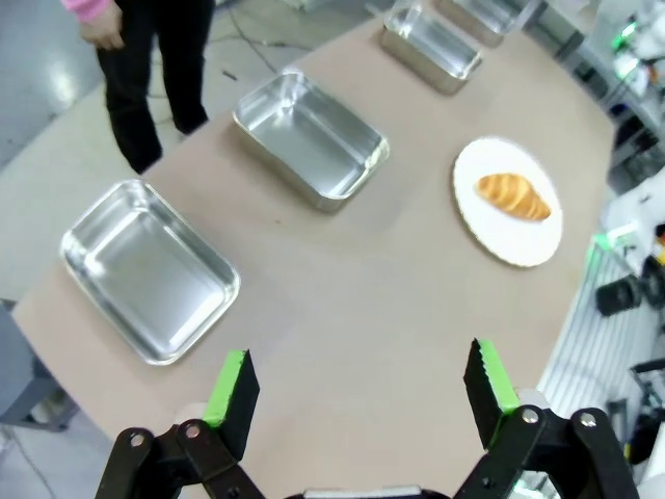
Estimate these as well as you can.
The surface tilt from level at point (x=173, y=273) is 1°.
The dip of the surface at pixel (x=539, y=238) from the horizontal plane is 9°.
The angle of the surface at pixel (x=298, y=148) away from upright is 88°.
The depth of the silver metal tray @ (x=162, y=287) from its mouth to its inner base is 4.9 centimetres.
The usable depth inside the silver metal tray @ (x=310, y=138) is 5.1 centimetres.
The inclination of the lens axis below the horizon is 66°.
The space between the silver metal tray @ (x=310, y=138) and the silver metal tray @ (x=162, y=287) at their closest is 12.0 centimetres.
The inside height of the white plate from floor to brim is 1.1 centimetres.
